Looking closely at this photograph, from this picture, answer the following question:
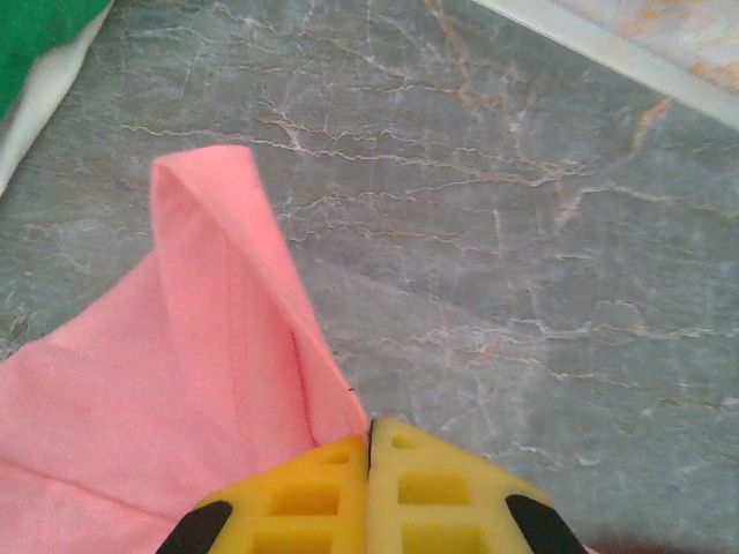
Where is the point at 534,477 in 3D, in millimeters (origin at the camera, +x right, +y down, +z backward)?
(79, 93, -210)

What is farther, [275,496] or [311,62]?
[311,62]

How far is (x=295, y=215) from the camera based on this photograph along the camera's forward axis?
194 mm

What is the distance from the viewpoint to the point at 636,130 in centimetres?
24.1

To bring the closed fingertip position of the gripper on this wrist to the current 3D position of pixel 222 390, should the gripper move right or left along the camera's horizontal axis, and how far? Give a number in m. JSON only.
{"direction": "left", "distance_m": 0.055}

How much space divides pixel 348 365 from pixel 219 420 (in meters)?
0.06

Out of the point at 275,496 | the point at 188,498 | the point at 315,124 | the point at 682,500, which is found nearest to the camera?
the point at 275,496

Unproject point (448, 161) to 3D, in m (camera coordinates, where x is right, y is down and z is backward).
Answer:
(0.040, -0.055, -0.213)

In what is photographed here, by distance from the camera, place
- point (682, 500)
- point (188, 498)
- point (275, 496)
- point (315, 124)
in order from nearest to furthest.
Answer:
point (275, 496), point (188, 498), point (315, 124), point (682, 500)

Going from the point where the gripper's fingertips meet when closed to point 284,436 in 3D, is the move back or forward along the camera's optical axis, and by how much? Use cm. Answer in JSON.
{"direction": "forward", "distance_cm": 8.2}

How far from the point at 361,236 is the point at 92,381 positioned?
11.9 cm

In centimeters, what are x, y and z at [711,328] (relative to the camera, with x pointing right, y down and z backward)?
(18.7, 2.7, -24.2)

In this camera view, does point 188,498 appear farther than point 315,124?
No

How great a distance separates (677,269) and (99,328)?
0.28 metres

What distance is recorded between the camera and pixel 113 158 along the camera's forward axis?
178 mm

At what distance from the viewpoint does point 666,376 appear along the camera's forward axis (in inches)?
9.16

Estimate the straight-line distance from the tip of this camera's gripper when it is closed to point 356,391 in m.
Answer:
0.10

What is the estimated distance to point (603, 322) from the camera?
0.741 ft

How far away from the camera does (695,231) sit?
24.5 centimetres

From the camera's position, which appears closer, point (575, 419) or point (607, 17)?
point (575, 419)

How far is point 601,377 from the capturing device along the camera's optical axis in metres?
0.22

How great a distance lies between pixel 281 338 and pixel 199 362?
3.2cm

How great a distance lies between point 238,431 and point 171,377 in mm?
32

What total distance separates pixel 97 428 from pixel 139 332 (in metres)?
0.04

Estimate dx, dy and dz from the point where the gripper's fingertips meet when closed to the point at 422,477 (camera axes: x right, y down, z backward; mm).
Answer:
(8, -3, 22)

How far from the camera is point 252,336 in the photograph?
17.6cm

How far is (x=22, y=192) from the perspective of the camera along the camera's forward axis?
170 mm
